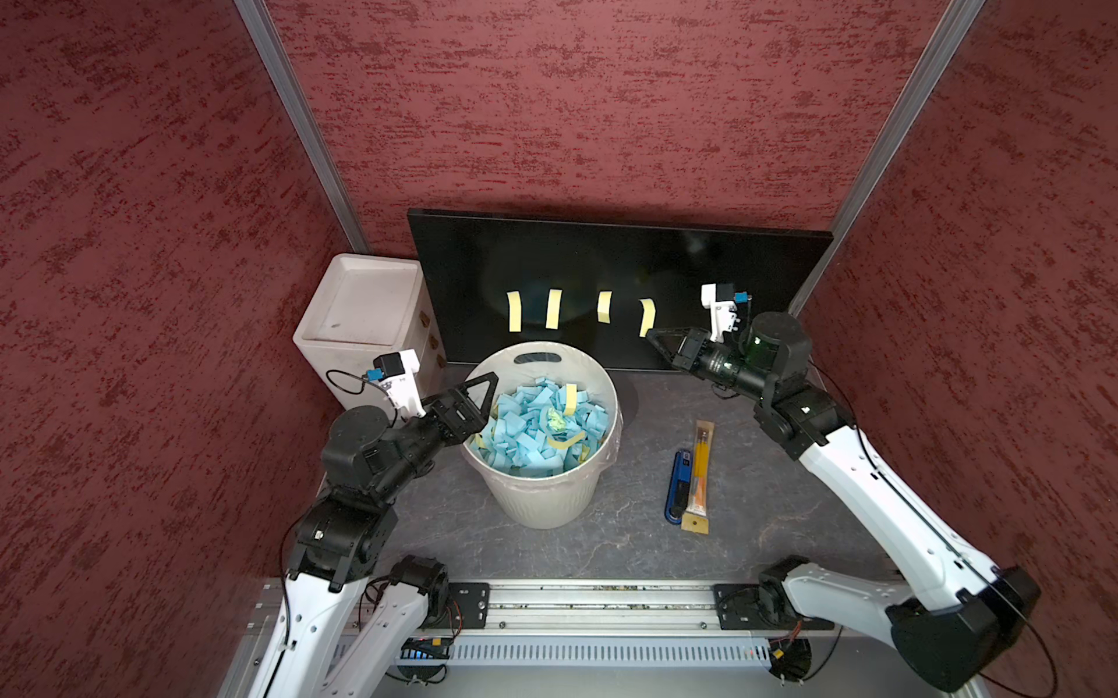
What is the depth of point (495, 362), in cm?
74.7
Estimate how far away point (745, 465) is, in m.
0.93
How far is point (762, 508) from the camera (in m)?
0.88
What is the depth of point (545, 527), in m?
0.84
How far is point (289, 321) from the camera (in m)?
0.83
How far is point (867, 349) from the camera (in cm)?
96.0
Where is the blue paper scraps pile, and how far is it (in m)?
(547, 427), 0.740 m
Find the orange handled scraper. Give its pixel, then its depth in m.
(696, 520), 0.845 m
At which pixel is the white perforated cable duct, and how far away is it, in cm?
(456, 650), 71.6 cm
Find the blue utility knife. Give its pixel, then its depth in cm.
(677, 495), 85.9 cm
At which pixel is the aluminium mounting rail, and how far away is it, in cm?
(521, 608), 76.6 cm
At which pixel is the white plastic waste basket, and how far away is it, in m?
(546, 442), 0.713 m
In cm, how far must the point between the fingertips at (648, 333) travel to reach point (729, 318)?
12.5
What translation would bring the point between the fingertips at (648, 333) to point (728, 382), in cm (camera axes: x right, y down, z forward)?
9.4, 7.0, -9.2
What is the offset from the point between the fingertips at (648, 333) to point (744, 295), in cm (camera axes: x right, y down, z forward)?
12.8, -5.4, -6.3
